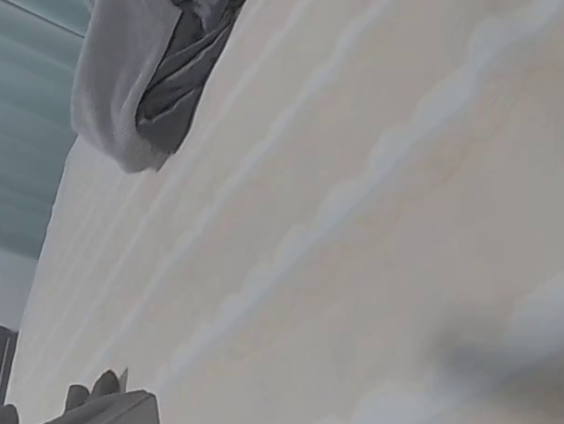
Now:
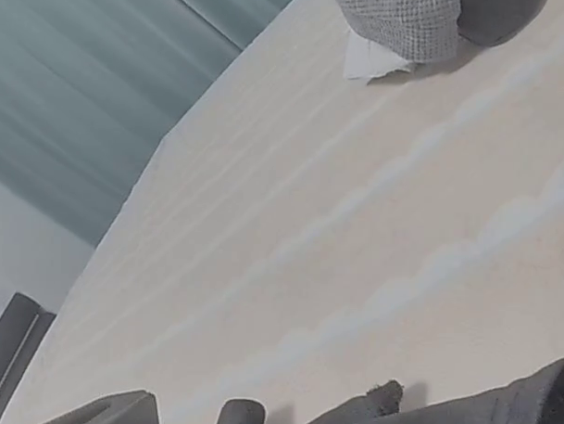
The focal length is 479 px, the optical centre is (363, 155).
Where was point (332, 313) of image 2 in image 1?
[112, 332]
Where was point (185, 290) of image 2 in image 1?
[74, 315]
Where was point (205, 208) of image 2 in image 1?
[81, 246]
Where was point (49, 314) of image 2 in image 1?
[14, 336]
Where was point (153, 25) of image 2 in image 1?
[31, 50]
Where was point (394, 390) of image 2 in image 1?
[116, 373]
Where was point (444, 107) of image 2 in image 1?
[151, 200]
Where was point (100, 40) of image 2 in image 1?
out of view
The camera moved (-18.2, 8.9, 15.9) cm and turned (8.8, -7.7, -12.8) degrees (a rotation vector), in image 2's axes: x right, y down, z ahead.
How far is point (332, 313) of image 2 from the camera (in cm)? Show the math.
Match in image 1: (112, 332)
Lens distortion: too large to triangulate
Depth ≈ 20.6 cm
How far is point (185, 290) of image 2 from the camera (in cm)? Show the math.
Match in image 1: (74, 315)
Lens distortion: too large to triangulate
Depth ≈ 37.9 cm
